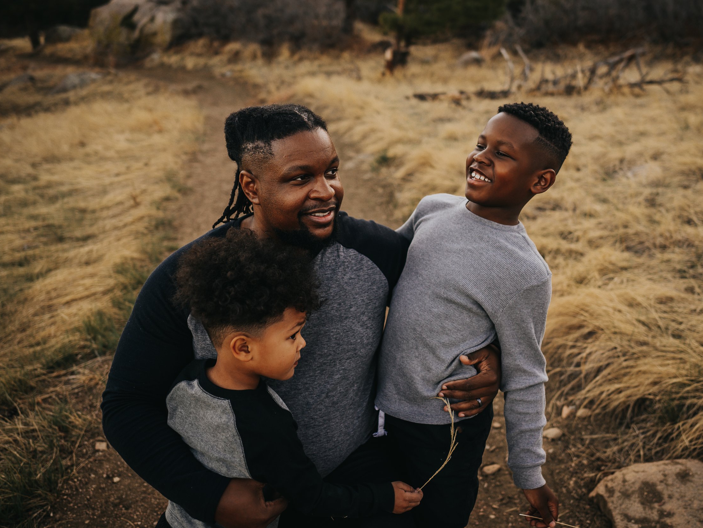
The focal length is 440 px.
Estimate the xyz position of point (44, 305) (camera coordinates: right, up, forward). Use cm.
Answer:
(-245, -33, 359)

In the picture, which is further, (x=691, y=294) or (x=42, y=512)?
(x=691, y=294)

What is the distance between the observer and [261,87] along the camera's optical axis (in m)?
13.7

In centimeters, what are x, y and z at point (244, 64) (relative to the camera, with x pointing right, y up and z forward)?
(-423, 790, 1760)

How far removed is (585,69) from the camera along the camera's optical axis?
8.81 metres

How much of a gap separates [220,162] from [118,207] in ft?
7.42

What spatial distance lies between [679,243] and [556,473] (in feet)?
7.64

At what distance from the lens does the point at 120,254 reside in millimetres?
4223

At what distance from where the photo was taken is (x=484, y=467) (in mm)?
2402

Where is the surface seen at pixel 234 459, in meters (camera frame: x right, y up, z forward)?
(-0.32, -0.54, 1.23)

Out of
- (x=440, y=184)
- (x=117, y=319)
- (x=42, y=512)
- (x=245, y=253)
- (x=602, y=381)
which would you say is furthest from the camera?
(x=440, y=184)

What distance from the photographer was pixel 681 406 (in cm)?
224

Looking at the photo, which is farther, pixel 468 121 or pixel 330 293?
pixel 468 121

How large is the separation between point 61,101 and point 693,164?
15223 mm

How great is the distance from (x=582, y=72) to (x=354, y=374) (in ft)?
32.3

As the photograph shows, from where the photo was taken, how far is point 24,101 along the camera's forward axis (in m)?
13.3

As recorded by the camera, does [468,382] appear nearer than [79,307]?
Yes

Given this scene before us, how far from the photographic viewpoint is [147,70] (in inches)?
708

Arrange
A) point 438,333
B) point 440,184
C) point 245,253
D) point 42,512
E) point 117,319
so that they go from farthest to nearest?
point 440,184 → point 117,319 → point 42,512 → point 438,333 → point 245,253

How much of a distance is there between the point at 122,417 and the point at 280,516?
2.02 feet

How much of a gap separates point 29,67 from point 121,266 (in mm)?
20420

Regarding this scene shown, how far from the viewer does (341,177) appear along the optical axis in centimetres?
650

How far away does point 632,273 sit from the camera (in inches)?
127
